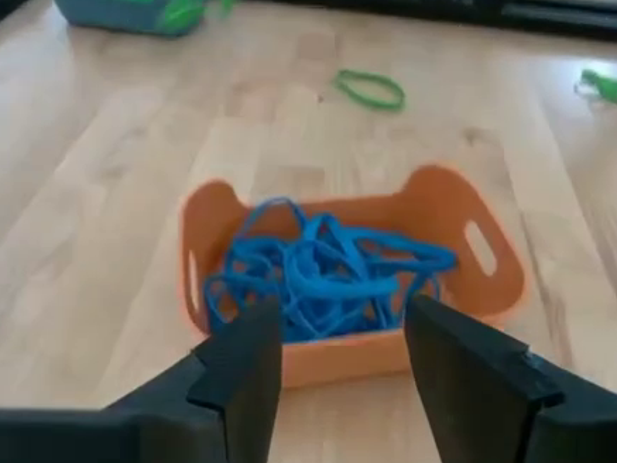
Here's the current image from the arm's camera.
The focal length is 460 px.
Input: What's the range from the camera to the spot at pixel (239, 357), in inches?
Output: 2.8 in.
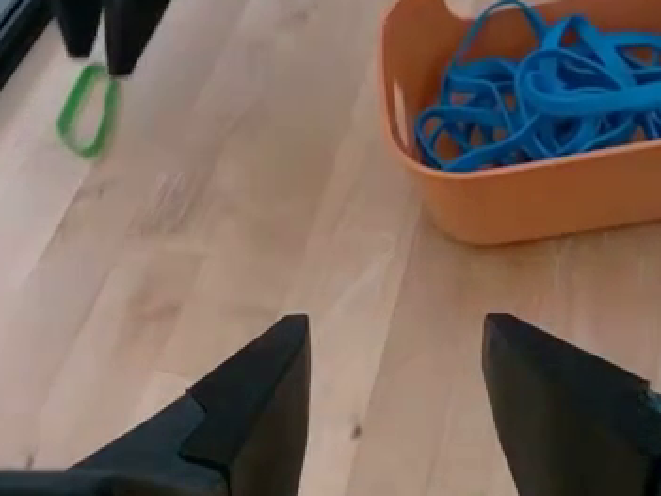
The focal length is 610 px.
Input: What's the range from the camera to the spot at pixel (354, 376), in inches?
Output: 9.1 in.
